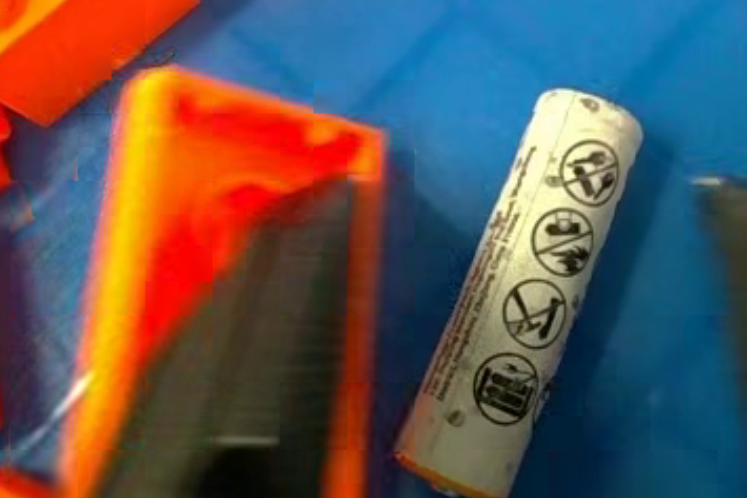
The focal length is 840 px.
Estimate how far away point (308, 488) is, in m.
0.067
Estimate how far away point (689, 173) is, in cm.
10.9
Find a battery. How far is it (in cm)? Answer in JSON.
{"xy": [463, 440], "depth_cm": 9.6}
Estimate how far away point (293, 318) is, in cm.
7.1
